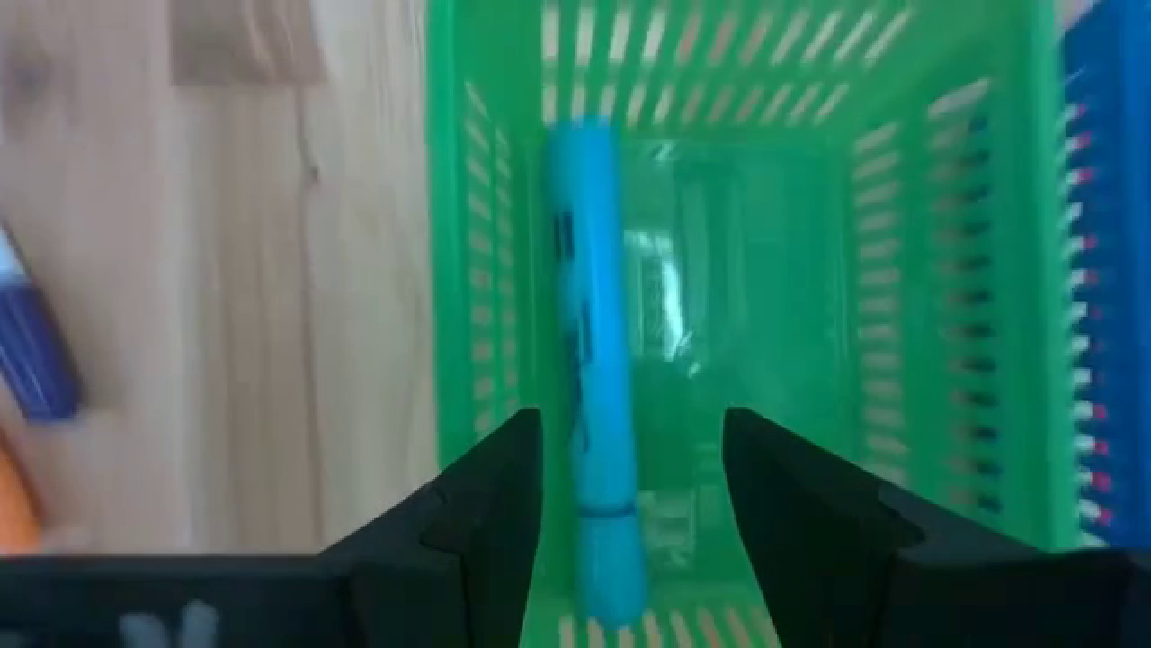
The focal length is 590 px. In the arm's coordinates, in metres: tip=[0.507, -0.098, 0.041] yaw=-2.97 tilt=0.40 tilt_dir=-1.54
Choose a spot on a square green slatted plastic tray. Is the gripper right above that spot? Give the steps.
Square green slatted plastic tray: at (849, 243)
Where the gripper would land: (616, 410)
Error right in the image ≈ 0.064 m
Error up in the image ≈ 0.042 m
Image right, in the arm's axes = (cos(yaw), sin(yaw)) = (cos(-2.97), sin(-2.97)) = (-0.985, -0.171)
Image up, in the arm's axes = (-sin(yaw), cos(yaw)) = (0.171, -0.985)
Move = error right × image right + error up × image up = 0.064 × (-0.985, -0.171) + 0.042 × (0.171, -0.985) = (-0.056, -0.052) m
New position = tip + move = (0.507, -0.098) + (-0.056, -0.052) = (0.451, -0.150) m
Distance to move = √((-0.056)² + (-0.052)²) = 0.076 m
Lined up (within 0.02 m)? 0.076 ≥ 0.02, so no
